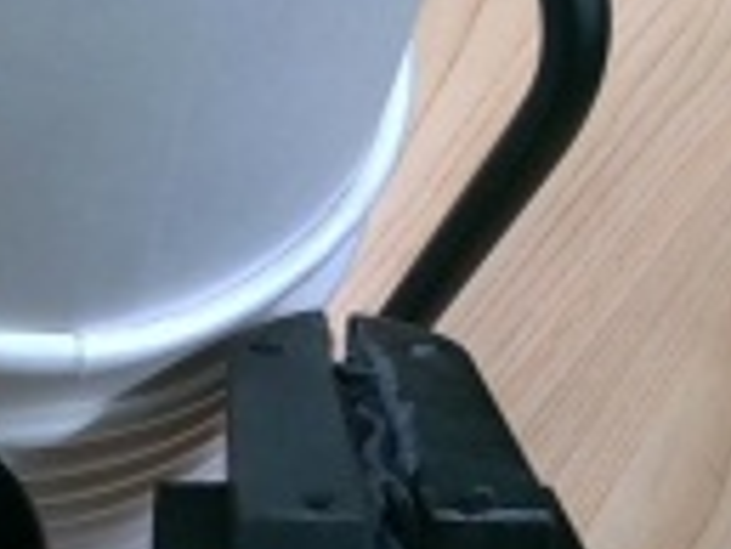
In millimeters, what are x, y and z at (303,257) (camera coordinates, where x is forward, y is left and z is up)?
(88, 5, 1)

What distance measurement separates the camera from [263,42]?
0.257 feet

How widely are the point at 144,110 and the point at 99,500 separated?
35 millimetres

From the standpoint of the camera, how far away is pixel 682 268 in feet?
0.935

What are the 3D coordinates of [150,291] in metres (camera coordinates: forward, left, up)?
(0.083, 0.015, -0.001)

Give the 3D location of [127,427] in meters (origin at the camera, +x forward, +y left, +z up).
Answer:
(0.088, 0.017, -0.011)

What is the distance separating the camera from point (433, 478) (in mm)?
80

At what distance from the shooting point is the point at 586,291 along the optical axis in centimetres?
27.1

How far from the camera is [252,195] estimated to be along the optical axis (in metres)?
0.085

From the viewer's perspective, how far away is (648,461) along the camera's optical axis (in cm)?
24.9

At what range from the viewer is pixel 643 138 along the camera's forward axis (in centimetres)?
30.7

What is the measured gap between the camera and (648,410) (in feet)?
0.843

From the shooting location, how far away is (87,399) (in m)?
0.082
